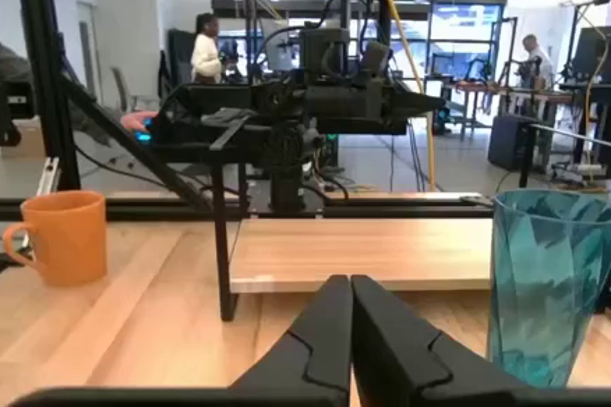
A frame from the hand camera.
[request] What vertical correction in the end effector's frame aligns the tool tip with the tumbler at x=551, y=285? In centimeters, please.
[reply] down by 10.3 cm
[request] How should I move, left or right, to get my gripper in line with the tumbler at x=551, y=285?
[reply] right
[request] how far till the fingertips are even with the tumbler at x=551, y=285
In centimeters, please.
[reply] around 18.6 cm
